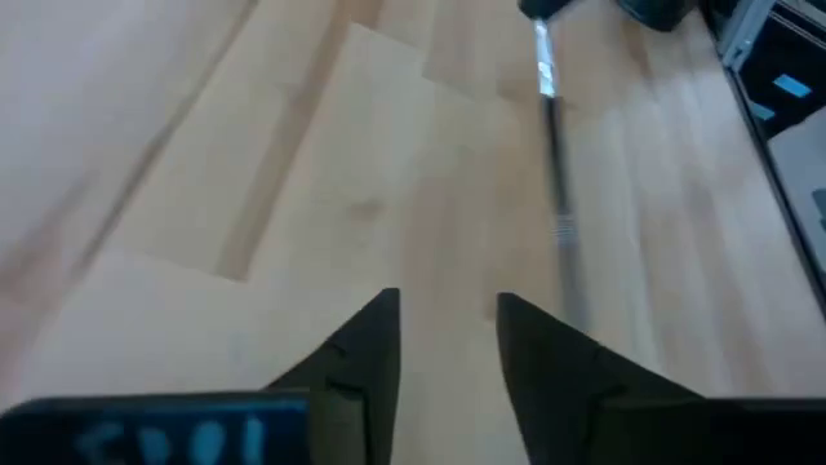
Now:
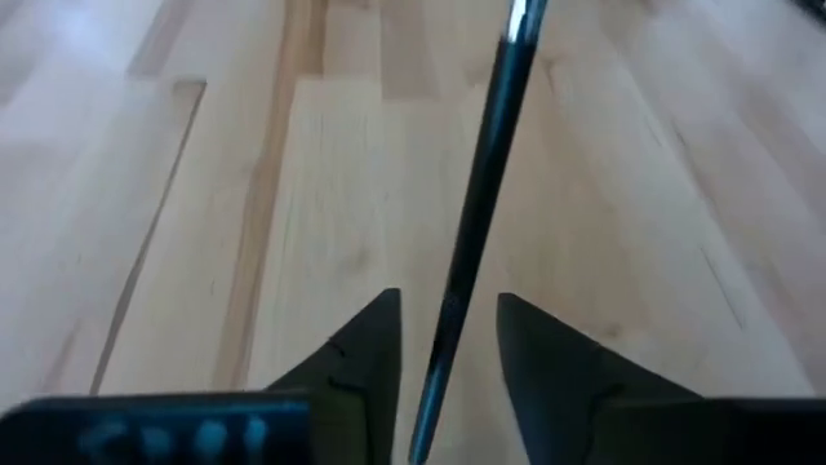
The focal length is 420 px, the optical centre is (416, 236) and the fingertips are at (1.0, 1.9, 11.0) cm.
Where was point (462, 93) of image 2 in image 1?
[490, 100]
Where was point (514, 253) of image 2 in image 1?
[501, 251]
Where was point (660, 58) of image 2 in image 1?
[646, 132]
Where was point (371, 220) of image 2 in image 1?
[387, 177]
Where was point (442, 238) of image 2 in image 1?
[448, 217]
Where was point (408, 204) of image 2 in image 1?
[423, 176]
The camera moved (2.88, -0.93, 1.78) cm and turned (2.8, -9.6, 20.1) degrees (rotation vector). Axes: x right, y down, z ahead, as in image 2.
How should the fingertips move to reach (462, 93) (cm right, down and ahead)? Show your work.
In image 1: (490, 100)
Lens distortion: small
With the camera's turn undone = (490, 100) rotated by (-2.8, 9.6, -20.1) degrees = (512, 88)
Parallax in x = 512 - 462 = 50 px
Pixels from centre = 512 - 416 = 96 px
Depth = (focal length · move right - pixels from centre · move ahead) / parallax = (420 · 2.88 - 96 · 1.78) / 50 = (1209.6 - 170.88) / 50 = 1038.72 / 50 = 20.8 cm
Right of the camera = (x - centre x) · depth / focal length = (462 - 416) · 20.8 / 420 = 2.3 cm
Down from the camera = (y - centre y) · depth / focal length = (93 - 236) · 20.8 / 420 = -7.1 cm
From the fingertips = (right, down, depth) - fingertips = (2.3, -7.1, 20.8) - (1.0, 1.9, 11.0) = (1.3, -9.0, 9.8) cm
Would the fingertips close on that exact spot? no
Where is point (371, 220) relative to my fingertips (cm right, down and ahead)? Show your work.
In image 1: (387, 177)
Lens distortion: small
With the camera's turn undone = (387, 177) rotated by (-2.8, 9.6, -20.1) degrees = (441, 199)
Parallax in x = 441 - 371 = 70 px
Pixels from centre = 441 - 416 = 25 px
Depth = (focal length · move right - pixels from centre · move ahead) / parallax = (420 · 2.88 - 25 · 1.78) / 70 = (1209.6 - 44.5) / 70 = 1165.1 / 70 = 16.6 cm
Right of the camera = (x - centre x) · depth / focal length = (371 - 416) · 16.6 / 420 = -1.8 cm
Down from the camera = (y - centre y) · depth / focal length = (220 - 236) · 16.6 / 420 = -0.6 cm
From the fingertips = (right, down, depth) - fingertips = (-1.8, -0.6, 16.6) - (1.0, 1.9, 11.0) = (-2.8, -2.5, 5.6) cm
Would the fingertips close on that exact spot? no
